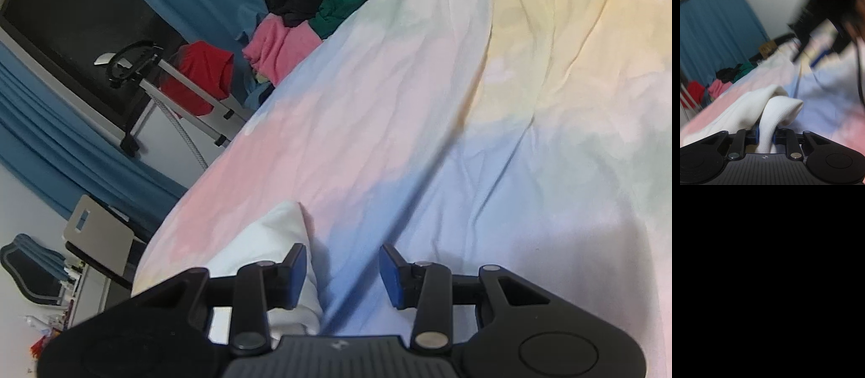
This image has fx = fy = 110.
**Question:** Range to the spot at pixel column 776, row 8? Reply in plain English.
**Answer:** In this image, the depth of the spot at pixel column 776, row 8 is roughly 1383 mm.

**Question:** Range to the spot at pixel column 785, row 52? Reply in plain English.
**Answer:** In this image, the depth of the spot at pixel column 785, row 52 is roughly 769 mm.

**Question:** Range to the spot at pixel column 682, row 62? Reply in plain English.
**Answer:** In this image, the depth of the spot at pixel column 682, row 62 is roughly 1103 mm.

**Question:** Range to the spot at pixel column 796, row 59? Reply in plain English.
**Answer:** In this image, the depth of the spot at pixel column 796, row 59 is roughly 202 mm.

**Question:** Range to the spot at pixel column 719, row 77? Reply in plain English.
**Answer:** In this image, the depth of the spot at pixel column 719, row 77 is roughly 1434 mm.

